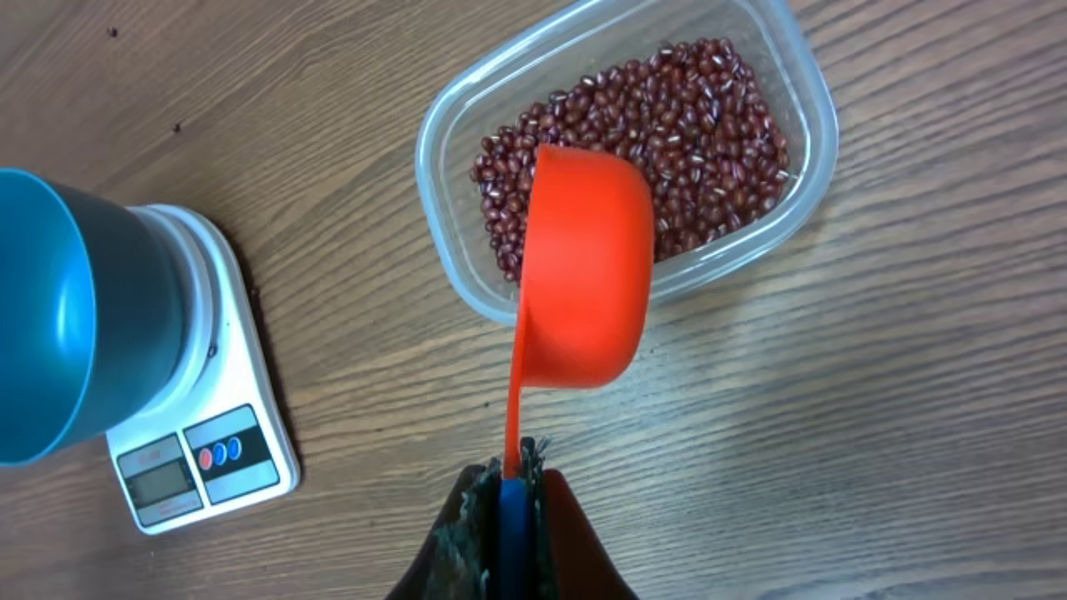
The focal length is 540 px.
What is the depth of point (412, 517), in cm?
32.3
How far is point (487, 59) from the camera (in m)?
0.22
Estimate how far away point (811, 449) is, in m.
0.25
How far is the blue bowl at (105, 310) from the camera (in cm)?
29.9
